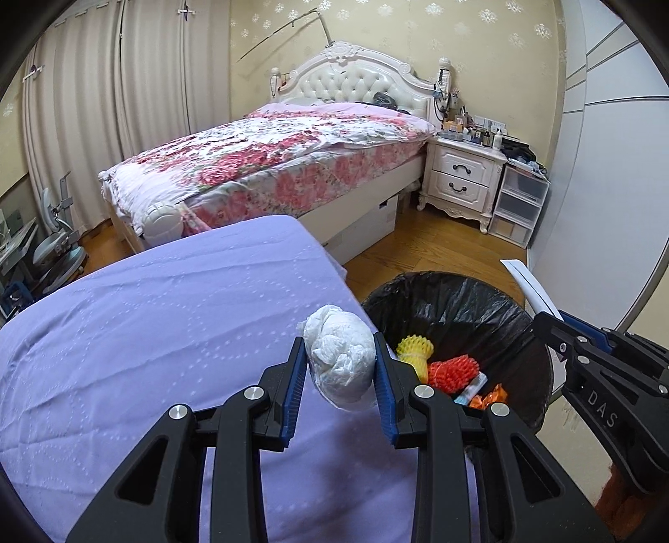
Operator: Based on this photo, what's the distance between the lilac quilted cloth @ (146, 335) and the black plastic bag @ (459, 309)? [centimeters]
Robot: It comes to 39.7 cm.
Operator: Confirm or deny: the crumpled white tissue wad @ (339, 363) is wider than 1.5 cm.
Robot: Yes.
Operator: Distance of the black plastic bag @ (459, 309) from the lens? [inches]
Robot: It's roughly 13.9 in from the lens.
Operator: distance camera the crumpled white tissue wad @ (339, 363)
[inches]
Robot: Close to 3.9 in.
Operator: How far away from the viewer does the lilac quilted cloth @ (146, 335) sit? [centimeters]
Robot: The lilac quilted cloth @ (146, 335) sits about 18.7 cm away.
